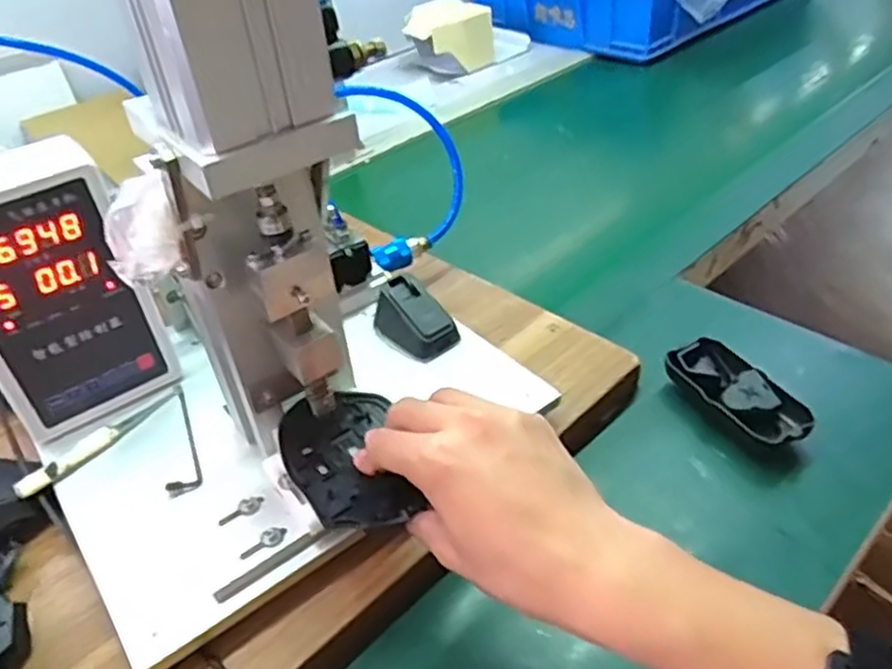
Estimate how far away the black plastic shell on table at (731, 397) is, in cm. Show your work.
Endpoints: (679, 347), (803, 439)
Real span ≈ 11.5 cm
Apparent span = √((803 - 679)² + (439 - 347)²) = 154 px
Focal length ≈ 710 px
Distance = focal length · real span / apparent span = 710 · 11.5 / 154 = 53.0 cm
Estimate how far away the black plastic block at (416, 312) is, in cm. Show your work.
Endpoints: (381, 285), (446, 351)
Real span ≈ 7.1 cm
Apparent span = √((446 - 381)² + (351 - 285)²) = 93 px
Distance = focal length · real span / apparent span = 710 · 7.1 / 93 = 54.2 cm
